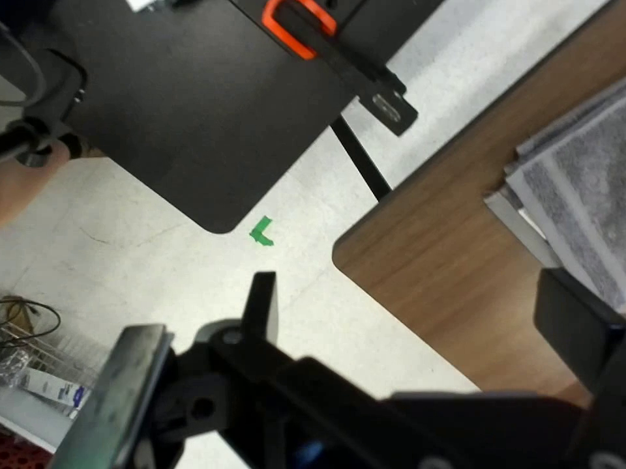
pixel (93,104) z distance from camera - 314 millimetres
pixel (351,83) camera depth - 252 millimetres
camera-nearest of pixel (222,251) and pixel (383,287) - Pixel (383,287)
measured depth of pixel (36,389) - 1323 millimetres
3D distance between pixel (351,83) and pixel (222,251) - 1039 millimetres
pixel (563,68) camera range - 349 millimetres
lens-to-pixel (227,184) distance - 336 millimetres
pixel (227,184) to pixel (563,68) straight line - 260 millimetres
